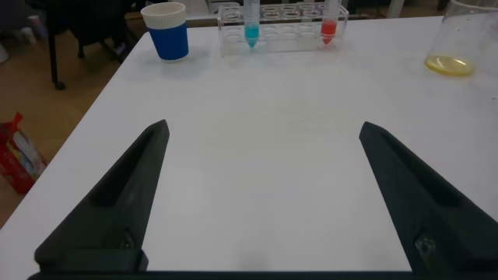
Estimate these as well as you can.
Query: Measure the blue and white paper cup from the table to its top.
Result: 9.0 cm
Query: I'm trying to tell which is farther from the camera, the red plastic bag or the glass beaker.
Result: The red plastic bag
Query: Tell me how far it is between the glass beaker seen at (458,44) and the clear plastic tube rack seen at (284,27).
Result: 31.2 cm
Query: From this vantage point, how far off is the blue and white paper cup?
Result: 42.3 cm
